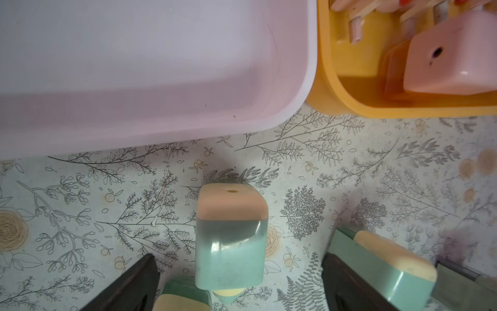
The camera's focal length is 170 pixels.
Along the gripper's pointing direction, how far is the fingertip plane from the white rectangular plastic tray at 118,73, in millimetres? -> 126 mm
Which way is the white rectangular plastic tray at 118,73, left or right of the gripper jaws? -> left
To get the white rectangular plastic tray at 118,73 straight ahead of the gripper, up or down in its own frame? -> up
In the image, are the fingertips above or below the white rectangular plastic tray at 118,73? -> below
